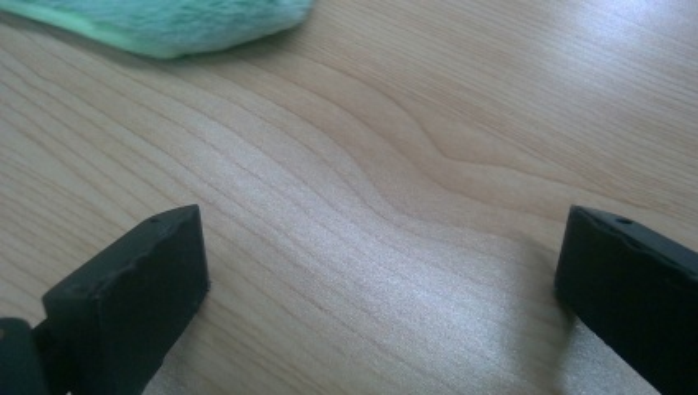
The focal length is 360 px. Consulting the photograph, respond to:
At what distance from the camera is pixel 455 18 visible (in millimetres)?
144

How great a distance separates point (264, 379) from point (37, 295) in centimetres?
6.6

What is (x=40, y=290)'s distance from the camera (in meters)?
0.10

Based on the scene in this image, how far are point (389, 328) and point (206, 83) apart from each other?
10.4 cm

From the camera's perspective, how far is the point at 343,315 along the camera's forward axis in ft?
0.30

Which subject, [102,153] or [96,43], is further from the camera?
[96,43]

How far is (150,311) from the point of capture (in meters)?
0.06

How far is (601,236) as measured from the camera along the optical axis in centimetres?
7.1

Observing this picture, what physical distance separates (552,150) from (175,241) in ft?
0.37

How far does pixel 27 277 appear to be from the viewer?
0.10m

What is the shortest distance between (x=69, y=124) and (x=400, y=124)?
112mm

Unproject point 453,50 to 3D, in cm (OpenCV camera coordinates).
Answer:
(4.0, -5.6, 13.6)

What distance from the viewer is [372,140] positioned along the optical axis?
0.384ft

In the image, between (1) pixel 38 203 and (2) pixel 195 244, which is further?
(1) pixel 38 203

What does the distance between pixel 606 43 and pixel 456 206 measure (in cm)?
9.7

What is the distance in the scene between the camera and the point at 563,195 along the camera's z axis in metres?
0.11

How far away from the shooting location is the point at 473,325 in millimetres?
92

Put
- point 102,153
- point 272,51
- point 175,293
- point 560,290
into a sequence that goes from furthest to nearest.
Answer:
point 272,51, point 102,153, point 560,290, point 175,293

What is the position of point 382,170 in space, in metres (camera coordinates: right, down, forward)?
(0.011, -0.008, 0.112)

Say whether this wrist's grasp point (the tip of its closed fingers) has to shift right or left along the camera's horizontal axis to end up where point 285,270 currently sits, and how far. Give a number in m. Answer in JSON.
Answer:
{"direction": "left", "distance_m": 0.026}

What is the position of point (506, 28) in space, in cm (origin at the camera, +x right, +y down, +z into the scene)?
(6.3, -6.7, 14.1)

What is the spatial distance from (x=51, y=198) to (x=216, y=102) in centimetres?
5.8

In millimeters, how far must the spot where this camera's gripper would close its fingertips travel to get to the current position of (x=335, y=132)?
32

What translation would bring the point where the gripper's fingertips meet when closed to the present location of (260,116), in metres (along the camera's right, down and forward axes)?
(-0.039, -0.034, 0.009)

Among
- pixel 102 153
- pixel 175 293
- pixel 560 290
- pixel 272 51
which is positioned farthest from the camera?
pixel 272 51

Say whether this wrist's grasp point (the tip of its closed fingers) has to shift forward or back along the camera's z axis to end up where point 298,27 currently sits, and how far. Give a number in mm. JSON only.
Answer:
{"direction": "forward", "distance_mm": 29}

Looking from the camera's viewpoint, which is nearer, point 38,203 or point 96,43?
point 38,203
